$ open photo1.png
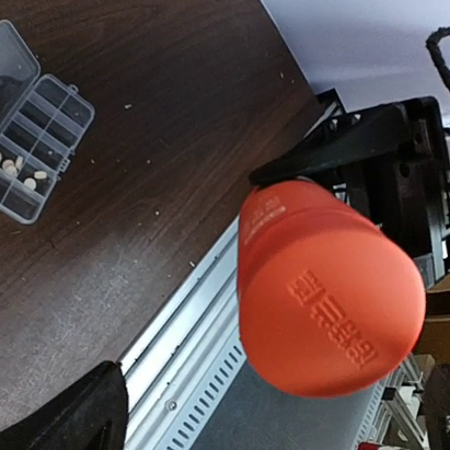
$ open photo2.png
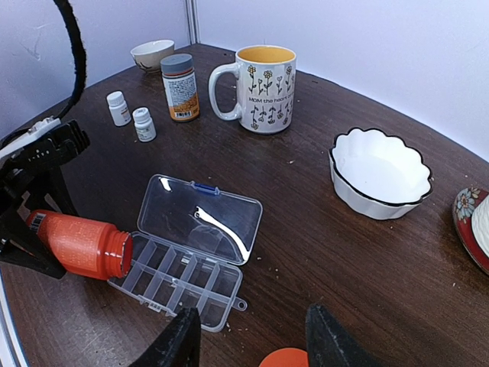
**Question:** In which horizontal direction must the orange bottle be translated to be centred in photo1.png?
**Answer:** Left

